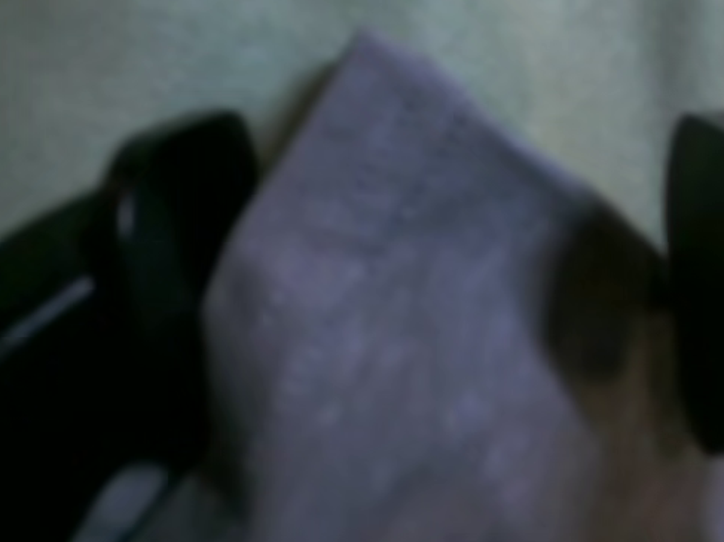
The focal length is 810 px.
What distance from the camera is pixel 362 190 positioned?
0.354 ft

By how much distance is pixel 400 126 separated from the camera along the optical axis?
0.110 meters

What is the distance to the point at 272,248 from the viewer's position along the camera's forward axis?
0.105 m

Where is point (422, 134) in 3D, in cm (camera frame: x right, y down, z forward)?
(0.9, -1.9, 10.9)

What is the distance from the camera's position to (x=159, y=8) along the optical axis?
0.380 ft

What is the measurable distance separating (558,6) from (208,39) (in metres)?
0.053

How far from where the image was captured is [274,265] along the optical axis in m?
0.106

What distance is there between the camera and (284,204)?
0.107m

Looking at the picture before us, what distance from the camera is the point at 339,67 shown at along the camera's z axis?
0.117 meters

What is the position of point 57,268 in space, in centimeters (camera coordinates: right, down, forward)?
(-2.7, 0.0, 7.9)

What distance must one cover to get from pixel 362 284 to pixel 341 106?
0.025 m

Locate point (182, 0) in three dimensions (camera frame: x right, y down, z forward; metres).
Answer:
(-0.025, -0.038, 0.116)

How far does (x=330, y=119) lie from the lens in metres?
0.112

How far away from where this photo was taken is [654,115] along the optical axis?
0.126m
